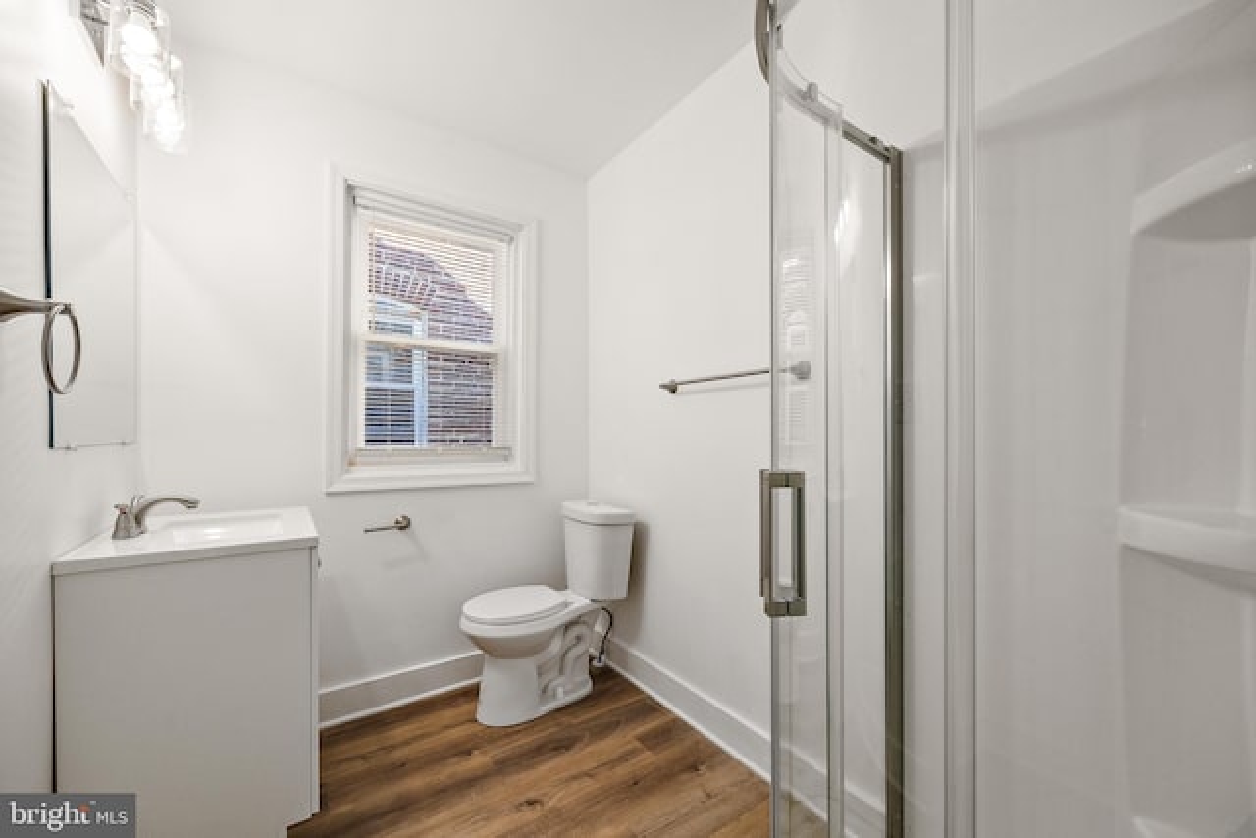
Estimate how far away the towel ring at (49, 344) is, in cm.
77.8
